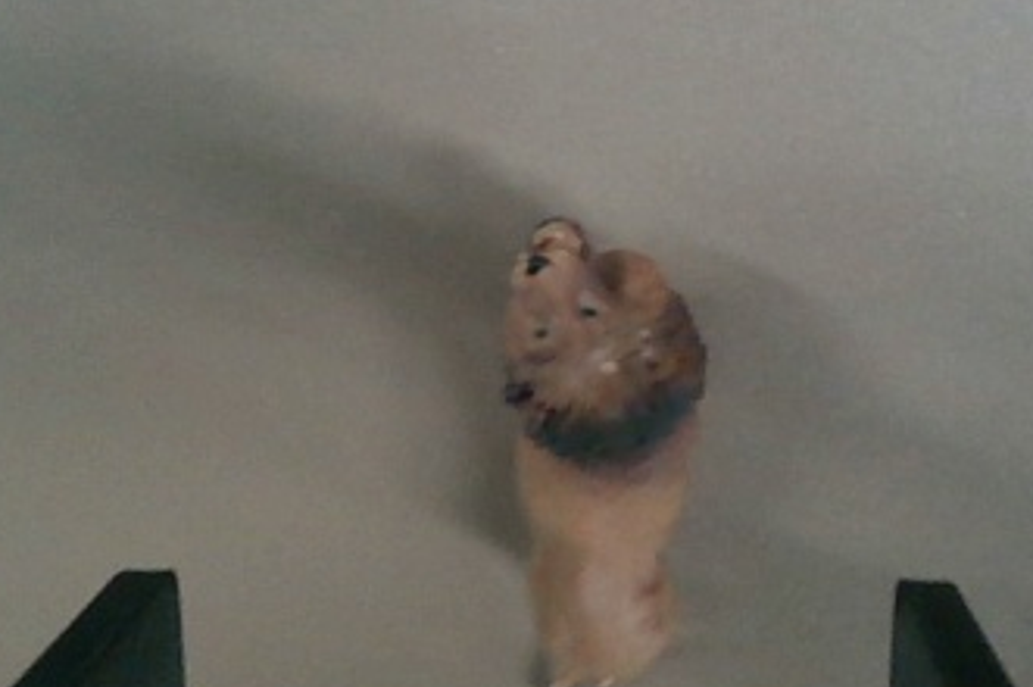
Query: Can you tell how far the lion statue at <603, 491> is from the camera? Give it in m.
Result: about 0.19m
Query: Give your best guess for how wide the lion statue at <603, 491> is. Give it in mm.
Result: about 29mm
